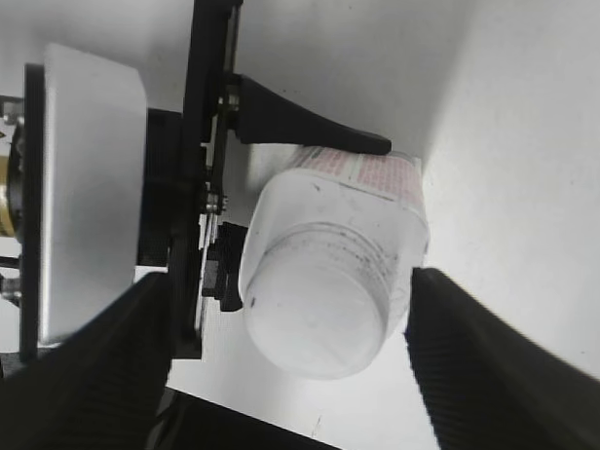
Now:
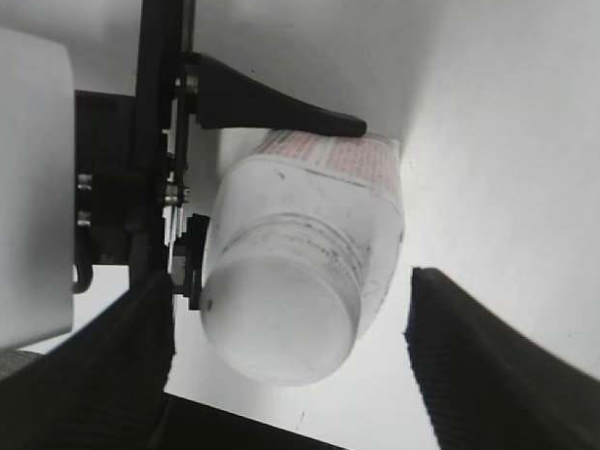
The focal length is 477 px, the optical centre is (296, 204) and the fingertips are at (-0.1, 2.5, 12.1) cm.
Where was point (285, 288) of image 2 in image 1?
[322, 289]
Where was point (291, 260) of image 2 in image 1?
[329, 264]
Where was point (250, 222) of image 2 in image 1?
[289, 229]
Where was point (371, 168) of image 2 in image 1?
[398, 183]
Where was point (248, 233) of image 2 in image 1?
[288, 239]
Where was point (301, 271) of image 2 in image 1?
[338, 274]
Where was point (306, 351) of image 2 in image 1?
[339, 347]
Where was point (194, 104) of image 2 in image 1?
[234, 121]
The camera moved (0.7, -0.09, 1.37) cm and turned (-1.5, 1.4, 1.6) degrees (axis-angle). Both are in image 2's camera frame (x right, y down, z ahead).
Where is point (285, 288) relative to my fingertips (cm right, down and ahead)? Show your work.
In image 1: (322, 289)
Lens distortion: small
Corrected for the turn = (322, 289) rotated by (1.5, -1.4, -1.6) degrees = (312, 275)
Shift in x = 312 - 285 = 27 px
Pixels from centre = 312 - 296 = 16 px
Depth = (focal length * move right - pixels from centre * move ahead) / shift = (477 * 0.7 - 16 * 1.37) / 27 = (333.9 - 21.92) / 27 = 311.98 / 27 = 11.6 cm
Right of the camera = (x - centre x) * depth / focal length = (285 - 296) * 11.6 / 477 = -0.3 cm
Down from the camera = (y - centre y) * depth / focal length = (288 - 204) * 11.6 / 477 = 2.0 cm
From the fingertips = (right, down, depth) - fingertips = (-0.3, 2.0, 11.6) - (-0.1, 2.5, 12.1) = (-0.2, -0.5, -0.5) cm
Between the fingers? yes
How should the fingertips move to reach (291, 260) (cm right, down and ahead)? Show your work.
In image 1: (329, 264)
Lens distortion: small
Corrected for the turn = (329, 264) rotated by (1.5, -1.4, -1.6) degrees = (319, 251)
Shift in x = 319 - 291 = 28 px
Pixels from centre = 319 - 296 = 23 px
Depth = (focal length * move right - pixels from centre * move ahead) / shift = (477 * 0.7 - 23 * 1.37) / 28 = (333.9 - 31.51) / 28 = 302.39 / 28 = 10.8 cm
Right of the camera = (x - centre x) * depth / focal length = (291 - 296) * 10.8 / 477 = -0.1 cm
Down from the camera = (y - centre y) * depth / focal length = (260 - 204) * 10.8 / 477 = 1.3 cm
From the fingertips = (right, down, depth) - fingertips = (-0.1, 1.3, 10.8) - (-0.1, 2.5, 12.1) = (0.0, -1.2, -1.3) cm
Between the fingers? maybe
